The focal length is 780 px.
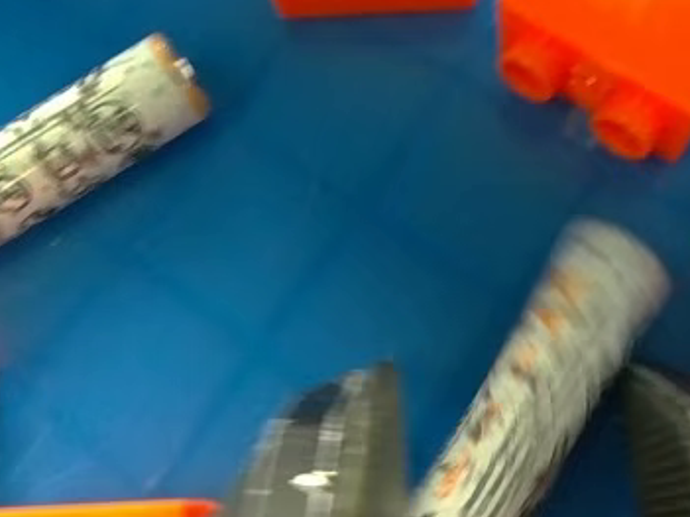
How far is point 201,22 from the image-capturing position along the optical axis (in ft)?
0.417

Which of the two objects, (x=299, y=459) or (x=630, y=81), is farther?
(x=630, y=81)

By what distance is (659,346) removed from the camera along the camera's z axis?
0.319 ft

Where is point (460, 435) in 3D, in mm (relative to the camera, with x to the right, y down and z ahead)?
(14, 21, 91)

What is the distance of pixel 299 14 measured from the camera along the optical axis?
124 millimetres

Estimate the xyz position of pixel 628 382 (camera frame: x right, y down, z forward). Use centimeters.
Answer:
(3.4, 1.5, 9.1)

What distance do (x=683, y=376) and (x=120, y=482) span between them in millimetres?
74

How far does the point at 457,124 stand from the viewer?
11.2 cm

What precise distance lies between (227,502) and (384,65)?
0.073 metres

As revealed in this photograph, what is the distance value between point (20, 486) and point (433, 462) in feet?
0.188

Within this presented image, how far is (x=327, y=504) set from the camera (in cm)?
6.4

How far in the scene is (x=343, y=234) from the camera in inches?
4.34

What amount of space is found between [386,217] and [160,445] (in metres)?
0.044

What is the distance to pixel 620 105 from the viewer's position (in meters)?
0.101

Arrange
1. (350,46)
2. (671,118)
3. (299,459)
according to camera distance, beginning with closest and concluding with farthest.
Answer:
(299,459) → (671,118) → (350,46)

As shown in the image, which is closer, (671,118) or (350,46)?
(671,118)

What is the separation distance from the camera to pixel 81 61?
13.0 centimetres

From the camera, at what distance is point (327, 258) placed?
0.360ft

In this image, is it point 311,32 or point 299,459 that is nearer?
point 299,459

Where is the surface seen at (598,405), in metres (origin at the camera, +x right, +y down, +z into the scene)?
(0.032, 0.018, 0.094)

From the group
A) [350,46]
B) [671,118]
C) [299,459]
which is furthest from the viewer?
[350,46]

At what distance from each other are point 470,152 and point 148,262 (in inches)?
1.94
